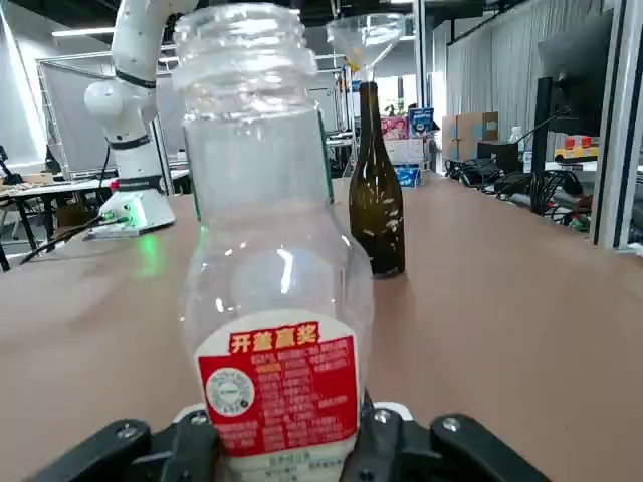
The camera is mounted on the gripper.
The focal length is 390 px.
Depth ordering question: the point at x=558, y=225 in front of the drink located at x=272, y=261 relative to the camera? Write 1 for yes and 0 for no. 0
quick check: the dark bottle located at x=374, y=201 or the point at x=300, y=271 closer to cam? The point at x=300, y=271
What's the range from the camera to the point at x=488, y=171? About 133.7 cm
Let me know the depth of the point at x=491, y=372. About 36.8 cm
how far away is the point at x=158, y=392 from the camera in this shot About 38.7 cm
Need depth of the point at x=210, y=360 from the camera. About 9.8 cm
